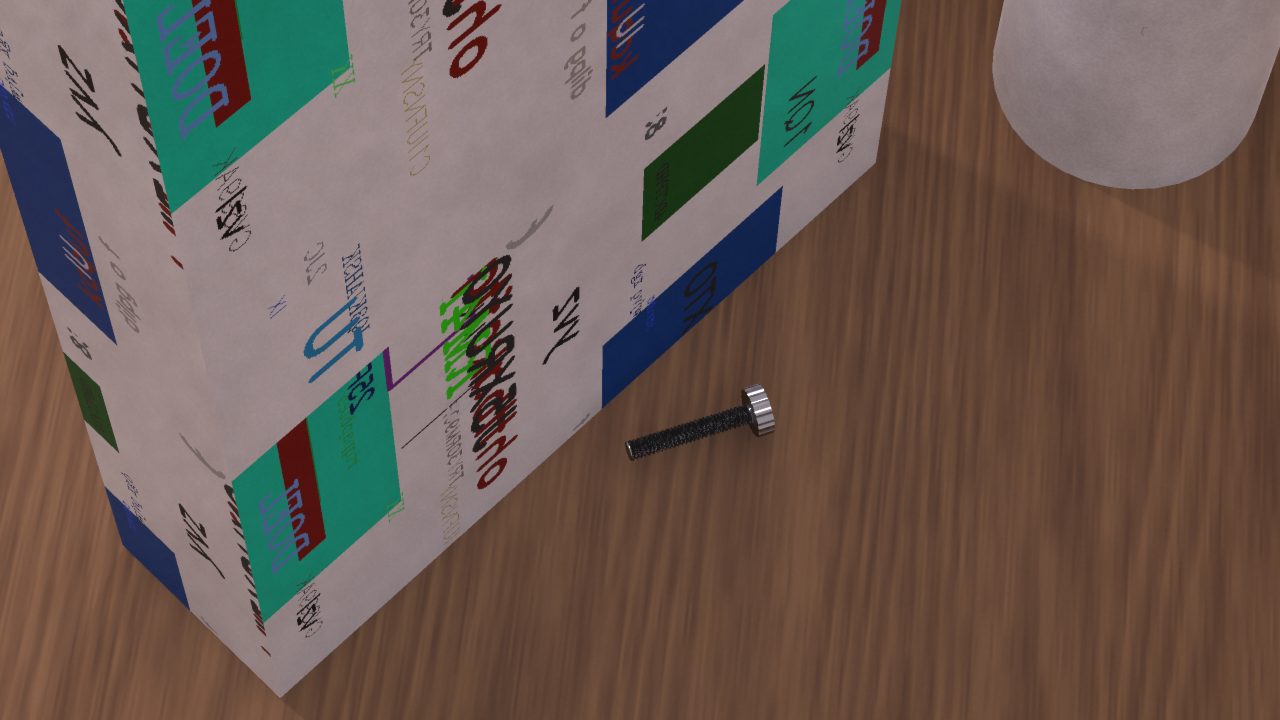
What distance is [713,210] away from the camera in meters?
0.718

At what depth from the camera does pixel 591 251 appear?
0.678m

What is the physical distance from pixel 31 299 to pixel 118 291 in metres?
0.186

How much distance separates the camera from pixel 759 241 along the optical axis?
2.481 ft

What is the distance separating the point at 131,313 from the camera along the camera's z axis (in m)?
0.586

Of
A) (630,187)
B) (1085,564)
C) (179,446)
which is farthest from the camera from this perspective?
(1085,564)

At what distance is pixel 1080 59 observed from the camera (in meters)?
0.742

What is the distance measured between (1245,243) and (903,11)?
0.343 feet

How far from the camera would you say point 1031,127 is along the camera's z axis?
780 millimetres

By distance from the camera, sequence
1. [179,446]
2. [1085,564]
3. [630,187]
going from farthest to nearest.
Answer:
[1085,564] > [630,187] > [179,446]

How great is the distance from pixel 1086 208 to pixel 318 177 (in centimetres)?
27.7

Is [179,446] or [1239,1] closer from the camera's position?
[179,446]

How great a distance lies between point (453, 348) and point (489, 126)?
0.239 ft

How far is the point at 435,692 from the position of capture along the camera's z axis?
0.718 meters

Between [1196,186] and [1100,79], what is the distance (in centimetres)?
5.3

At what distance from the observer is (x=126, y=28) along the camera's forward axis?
0.477 metres

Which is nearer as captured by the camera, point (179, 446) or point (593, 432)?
point (179, 446)

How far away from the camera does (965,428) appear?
2.463 feet

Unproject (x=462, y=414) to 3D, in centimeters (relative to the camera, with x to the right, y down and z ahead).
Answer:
(-3.8, 1.2, 68.5)

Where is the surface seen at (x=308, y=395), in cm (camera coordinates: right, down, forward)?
(-6.4, 0.7, 61.6)

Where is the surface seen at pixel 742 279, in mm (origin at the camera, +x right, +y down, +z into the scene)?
(25, -19, 765)

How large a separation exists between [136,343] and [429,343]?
69mm

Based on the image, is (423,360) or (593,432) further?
(593,432)
